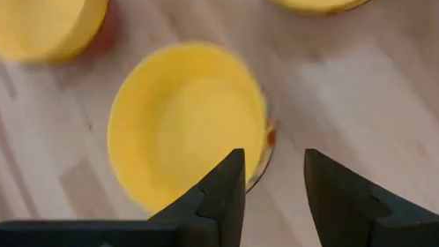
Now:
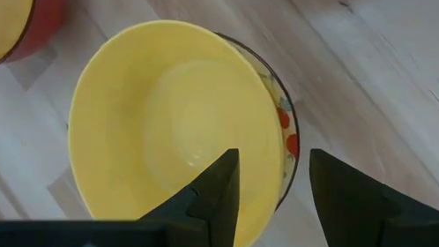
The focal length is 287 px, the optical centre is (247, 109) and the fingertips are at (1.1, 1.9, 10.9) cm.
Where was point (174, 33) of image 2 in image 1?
[204, 55]
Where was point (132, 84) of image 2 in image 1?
[157, 94]
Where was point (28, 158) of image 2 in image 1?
[48, 151]
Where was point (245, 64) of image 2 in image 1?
[251, 84]
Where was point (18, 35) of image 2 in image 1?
[85, 45]
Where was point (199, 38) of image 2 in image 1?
[222, 60]
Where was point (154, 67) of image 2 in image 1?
[178, 81]
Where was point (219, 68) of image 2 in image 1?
[227, 84]
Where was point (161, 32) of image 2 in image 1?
[195, 52]
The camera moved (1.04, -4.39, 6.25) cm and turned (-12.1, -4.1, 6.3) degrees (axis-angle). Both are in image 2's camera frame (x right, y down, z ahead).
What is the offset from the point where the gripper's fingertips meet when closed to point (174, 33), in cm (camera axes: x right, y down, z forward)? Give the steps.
Match in image 1: (204, 55)
Lens distortion: small
Corrected for the turn = (204, 55) rotated by (12.1, 4.1, -6.3) degrees = (213, -6)
Disparity in x = 213 - 174 = 39 px
Pixels from centre = 213 - 247 = -34 px
Depth = (focal length × move right - pixels from centre × move ahead) / disparity = (287 × 1.04 - (-34) × 6.25) / 39 = (298.48 - (-212.5)) / 39 = 510.98 / 39 = 13.1 cm
Right of the camera = (x - centre x) × depth / focal length = (174 - 247) × 13.1 / 287 = -3.3 cm
Down from the camera = (y - centre y) × depth / focal length = (33 - 109) × 13.1 / 287 = -3.5 cm
Offset = (right, down, depth) - fingertips = (-3.3, -3.5, 13.1) - (1.1, 1.9, 10.9) = (-4.4, -5.4, 2.2) cm
Is that point where the fingertips would close? no
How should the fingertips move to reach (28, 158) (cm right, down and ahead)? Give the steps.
Match in image 1: (48, 151)
Lens distortion: small
Corrected for the turn = (48, 151) rotated by (12.1, 4.1, -6.3) degrees = (82, 109)
Disparity in x = 82 - 28 = 54 px
Pixels from centre = 82 - 247 = -165 px
Depth = (focal length × move right - pixels from centre × move ahead) / disparity = (287 × 1.04 - (-165) × 6.25) / 54 = (298.48 - (-1031.25)) / 54 = 1329.73 / 54 = 24.6 cm
Right of the camera ≈ -19.0 cm
Down from the camera ≈ 4.3 cm
Offset = (right, down, depth) - fingertips = (-19.0, 4.3, 24.6) - (1.1, 1.9, 10.9) = (-20.1, 2.4, 13.7) cm
Is that point where the fingertips would close? no
